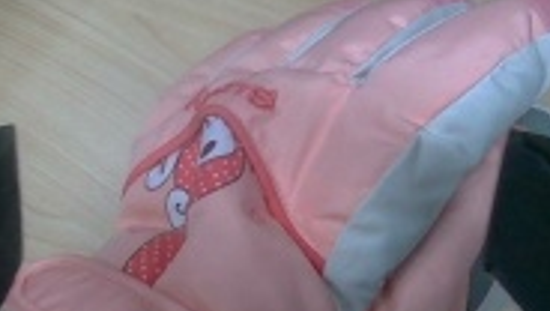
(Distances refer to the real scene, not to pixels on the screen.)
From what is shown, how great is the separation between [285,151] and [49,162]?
0.135 metres

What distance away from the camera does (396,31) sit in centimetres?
16.9

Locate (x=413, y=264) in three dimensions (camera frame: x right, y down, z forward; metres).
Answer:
(0.027, 0.022, 0.136)

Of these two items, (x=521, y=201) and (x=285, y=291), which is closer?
(x=521, y=201)

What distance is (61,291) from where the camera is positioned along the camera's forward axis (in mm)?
112

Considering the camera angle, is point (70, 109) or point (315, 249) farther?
point (70, 109)

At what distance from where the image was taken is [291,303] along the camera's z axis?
12.5 cm

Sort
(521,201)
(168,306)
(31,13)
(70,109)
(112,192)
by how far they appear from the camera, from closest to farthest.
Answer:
(521,201), (168,306), (112,192), (70,109), (31,13)

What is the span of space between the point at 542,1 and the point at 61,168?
17.3 centimetres

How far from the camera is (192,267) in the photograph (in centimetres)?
12.9

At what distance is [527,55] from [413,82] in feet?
0.088

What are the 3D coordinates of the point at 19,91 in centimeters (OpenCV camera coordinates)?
(-10.9, -2.7, 26.5)

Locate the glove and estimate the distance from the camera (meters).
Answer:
(366, 97), 0.151 meters

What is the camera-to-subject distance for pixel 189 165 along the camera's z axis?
15.4 cm

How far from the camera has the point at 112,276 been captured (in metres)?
0.122

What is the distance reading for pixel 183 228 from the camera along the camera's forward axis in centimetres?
13.3

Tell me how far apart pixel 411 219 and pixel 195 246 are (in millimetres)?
44

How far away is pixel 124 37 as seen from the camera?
279mm
